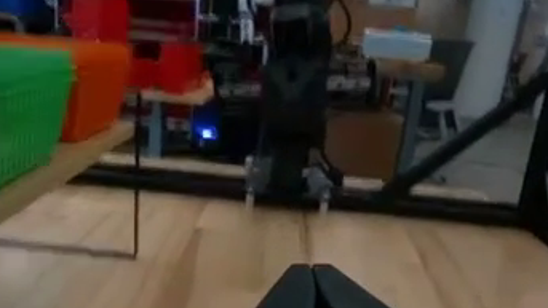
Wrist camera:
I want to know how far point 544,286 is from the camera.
From the lens, point 544,286 is about 23.4in away.

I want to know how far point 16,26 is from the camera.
From the lens, point 16,26 is about 169.8in away.

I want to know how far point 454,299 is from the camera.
From the lens, point 454,299 is about 21.4in away.

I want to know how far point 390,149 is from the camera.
From the lens, point 390,149 is about 105.6in away.

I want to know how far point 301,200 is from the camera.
From the lens, point 301,200 is about 30.6in away.

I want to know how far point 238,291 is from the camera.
From the lens, point 238,291 is about 20.1in away.

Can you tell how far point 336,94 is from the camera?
Relative to the camera, point 336,94 sits at a depth of 24.2in.

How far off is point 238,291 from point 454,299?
Measured in 3D, the distance from point 454,299 to point 238,291 is 9.1in.

